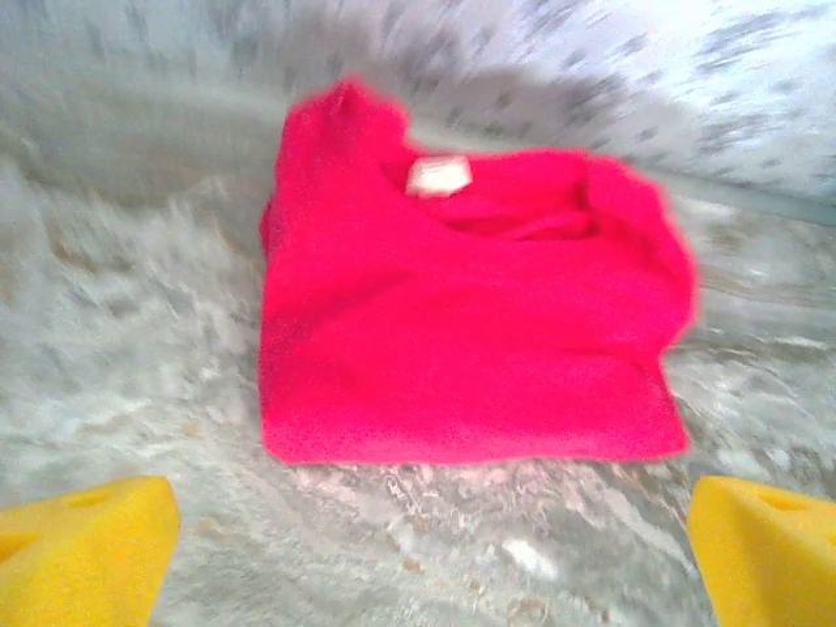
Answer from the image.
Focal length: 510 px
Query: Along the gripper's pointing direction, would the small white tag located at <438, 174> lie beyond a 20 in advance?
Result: no
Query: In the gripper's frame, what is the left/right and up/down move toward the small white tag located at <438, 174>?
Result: right by 0.1 in; up by 0.9 in
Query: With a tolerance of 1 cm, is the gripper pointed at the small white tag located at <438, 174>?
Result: no
